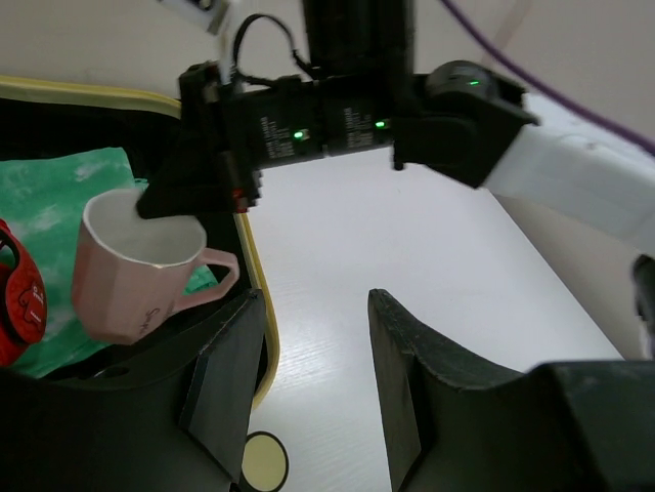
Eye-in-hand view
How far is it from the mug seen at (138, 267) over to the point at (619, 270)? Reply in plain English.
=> It comes to 84.0 cm.
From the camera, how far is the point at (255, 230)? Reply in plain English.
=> 57.6 cm or so.
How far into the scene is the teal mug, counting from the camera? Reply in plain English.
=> I can't answer that: there isn't a teal mug in the photo.
